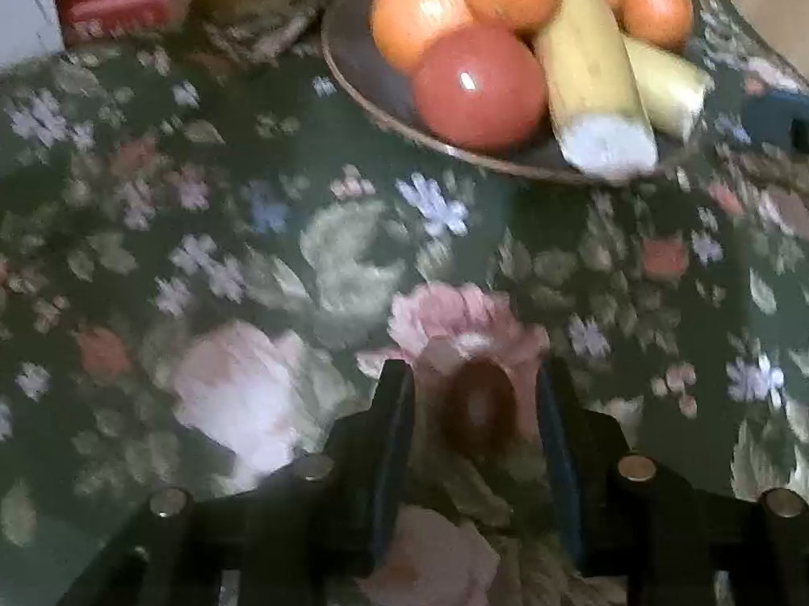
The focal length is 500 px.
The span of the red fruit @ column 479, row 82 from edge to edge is 4.4 cm.
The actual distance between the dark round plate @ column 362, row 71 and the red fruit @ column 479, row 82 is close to 7.1 cm.
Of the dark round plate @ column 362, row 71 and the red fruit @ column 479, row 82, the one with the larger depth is the dark round plate.
